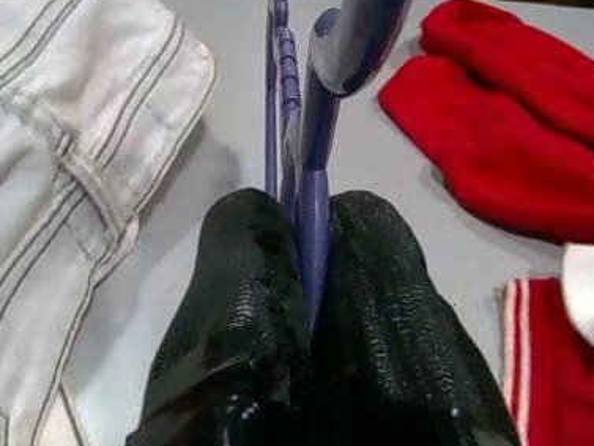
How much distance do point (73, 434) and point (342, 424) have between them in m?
0.175

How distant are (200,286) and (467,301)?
231 mm

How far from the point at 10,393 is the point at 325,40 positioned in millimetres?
192

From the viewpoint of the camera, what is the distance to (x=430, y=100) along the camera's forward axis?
435 millimetres

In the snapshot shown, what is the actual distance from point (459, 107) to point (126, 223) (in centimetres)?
24.5

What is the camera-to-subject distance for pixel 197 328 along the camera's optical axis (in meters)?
0.066

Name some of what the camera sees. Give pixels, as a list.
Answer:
- purple hanger (308, 115)

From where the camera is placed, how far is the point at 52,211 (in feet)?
0.748

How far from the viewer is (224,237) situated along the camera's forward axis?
79 millimetres

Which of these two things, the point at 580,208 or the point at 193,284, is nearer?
the point at 193,284

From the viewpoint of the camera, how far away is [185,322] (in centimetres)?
6.9

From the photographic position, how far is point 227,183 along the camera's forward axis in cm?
34.6

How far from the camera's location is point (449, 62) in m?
0.482

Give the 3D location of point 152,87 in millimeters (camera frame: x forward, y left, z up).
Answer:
(311, 72, 67)

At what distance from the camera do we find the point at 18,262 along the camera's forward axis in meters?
0.217

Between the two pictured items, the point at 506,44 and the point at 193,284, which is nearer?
the point at 193,284

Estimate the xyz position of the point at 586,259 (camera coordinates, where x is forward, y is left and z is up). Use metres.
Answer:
(0.276, -0.119, -0.014)

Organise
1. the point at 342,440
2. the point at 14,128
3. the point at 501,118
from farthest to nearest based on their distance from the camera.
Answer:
the point at 501,118 > the point at 14,128 > the point at 342,440
